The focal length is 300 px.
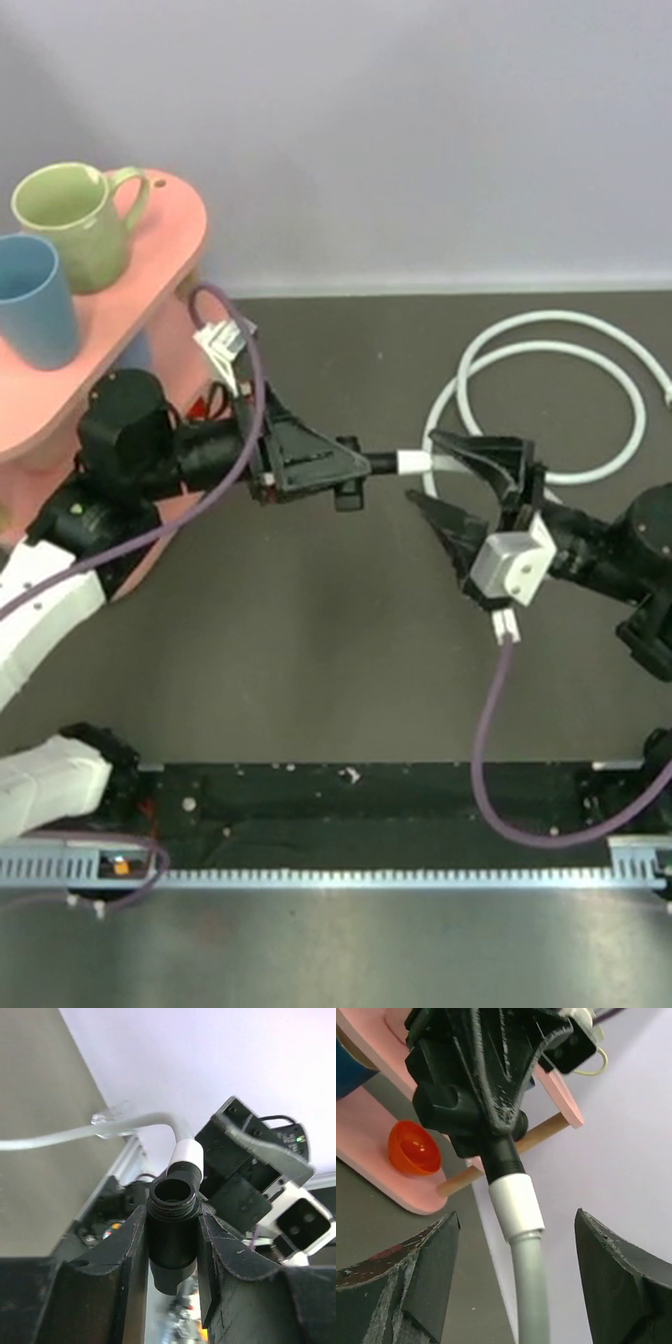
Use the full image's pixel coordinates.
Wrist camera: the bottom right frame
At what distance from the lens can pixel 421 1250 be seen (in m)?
0.101

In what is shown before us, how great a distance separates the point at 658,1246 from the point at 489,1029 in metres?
0.585

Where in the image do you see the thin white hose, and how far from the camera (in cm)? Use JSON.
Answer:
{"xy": [533, 1292], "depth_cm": 14.0}

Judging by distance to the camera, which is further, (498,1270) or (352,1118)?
(498,1270)

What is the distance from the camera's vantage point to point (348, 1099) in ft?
1.837

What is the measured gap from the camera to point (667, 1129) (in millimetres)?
654

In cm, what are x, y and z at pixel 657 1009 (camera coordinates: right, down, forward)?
(39.5, -43.1, 75.2)

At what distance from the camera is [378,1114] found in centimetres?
61.5

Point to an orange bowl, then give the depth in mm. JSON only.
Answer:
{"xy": [413, 1148], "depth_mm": 595}

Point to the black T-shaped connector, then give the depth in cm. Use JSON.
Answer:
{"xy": [485, 1142], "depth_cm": 16.3}

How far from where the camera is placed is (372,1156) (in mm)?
543

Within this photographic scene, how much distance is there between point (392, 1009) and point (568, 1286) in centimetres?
61.8

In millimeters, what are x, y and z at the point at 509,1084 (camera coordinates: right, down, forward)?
(3, -51, 169)

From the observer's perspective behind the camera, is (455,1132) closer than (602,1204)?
Yes

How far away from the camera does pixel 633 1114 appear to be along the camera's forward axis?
70.4 centimetres

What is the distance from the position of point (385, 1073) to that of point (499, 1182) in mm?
333

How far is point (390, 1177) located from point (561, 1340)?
1.611 feet

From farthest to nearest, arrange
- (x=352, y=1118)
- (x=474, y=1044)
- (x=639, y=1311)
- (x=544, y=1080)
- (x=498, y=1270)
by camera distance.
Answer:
(x=498, y=1270), (x=352, y=1118), (x=544, y=1080), (x=474, y=1044), (x=639, y=1311)

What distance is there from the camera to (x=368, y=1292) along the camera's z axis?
69mm

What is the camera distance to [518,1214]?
0.148m
